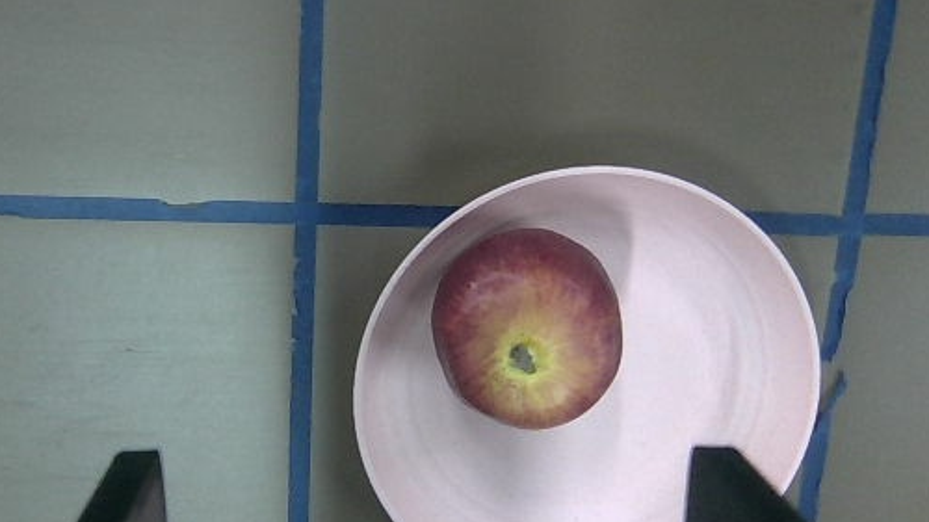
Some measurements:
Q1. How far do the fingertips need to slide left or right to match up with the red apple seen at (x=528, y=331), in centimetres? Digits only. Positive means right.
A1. +4.6

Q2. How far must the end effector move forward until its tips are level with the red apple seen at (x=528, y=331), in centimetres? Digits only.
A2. 15.9

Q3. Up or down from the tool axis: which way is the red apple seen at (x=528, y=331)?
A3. down

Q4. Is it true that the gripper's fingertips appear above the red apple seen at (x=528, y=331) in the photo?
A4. no

